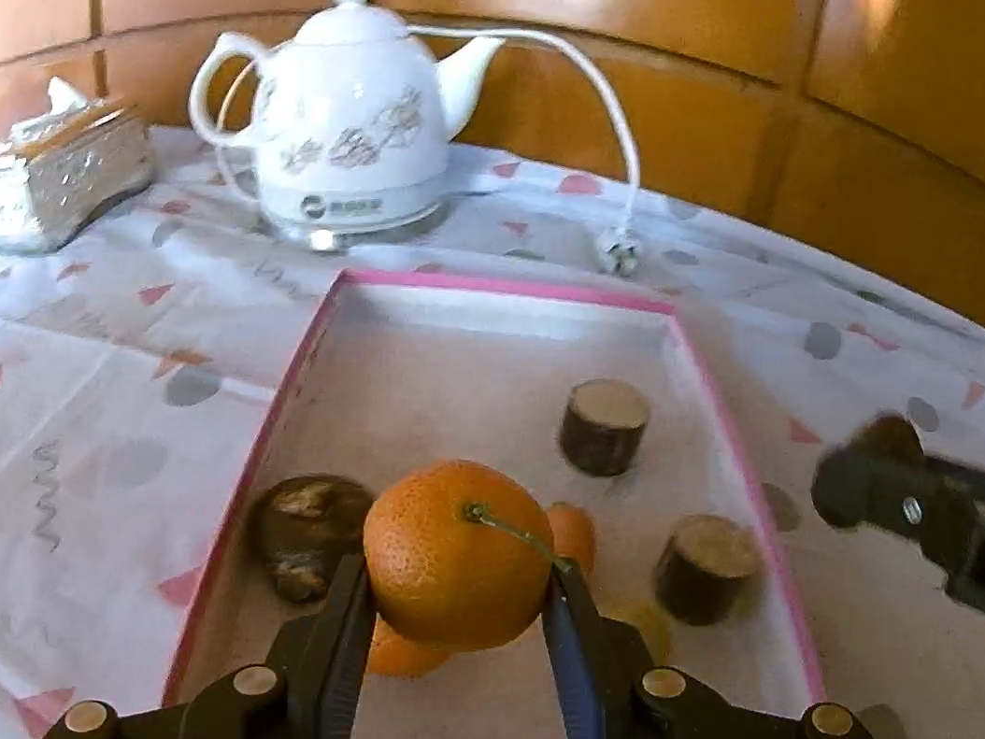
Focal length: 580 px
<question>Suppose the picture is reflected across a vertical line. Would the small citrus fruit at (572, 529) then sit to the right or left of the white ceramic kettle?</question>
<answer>Left</answer>
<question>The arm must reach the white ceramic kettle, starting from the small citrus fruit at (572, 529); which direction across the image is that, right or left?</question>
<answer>Left</answer>
